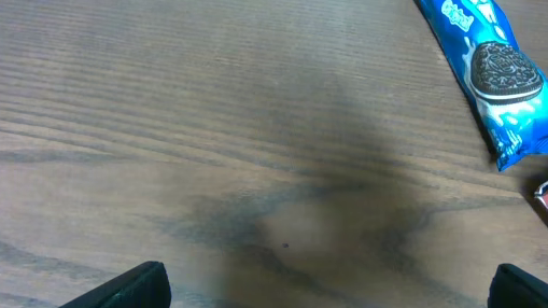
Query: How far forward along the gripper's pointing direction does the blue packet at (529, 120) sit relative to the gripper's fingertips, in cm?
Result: roughly 11.6 centimeters
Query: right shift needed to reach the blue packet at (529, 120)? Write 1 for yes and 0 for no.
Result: 1
